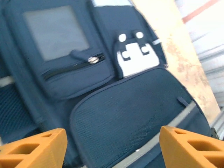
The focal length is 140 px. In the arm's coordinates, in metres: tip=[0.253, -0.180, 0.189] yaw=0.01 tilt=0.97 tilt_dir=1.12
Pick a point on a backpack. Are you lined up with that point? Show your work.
Backpack: pixel (133, 115)
Spot straight below the gripper: (70, 135)
Error right in the image ≈ 0.098 m
Error up in the image ≈ 0.032 m
Image right, in the arm's axes = (cos(yaw), sin(yaw)) = (cos(0.01), sin(0.01)) = (1.000, 0.010)
Image up, in the arm's axes = (-sin(yaw), cos(yaw)) = (-0.010, 1.000)
Move = error right * image right + error up * image up = 0.098 * (1.000, 0.010) + 0.032 * (-0.010, 1.000) = (0.098, 0.033) m
New position = tip + move = (0.253, -0.180) + (0.098, 0.033) = (0.351, -0.147) m
Length of the move = sqrt(0.098^2 + 0.033^2) = 0.103 m
Lined up (within 0.02 m)? 0.103 >= 0.02, so no
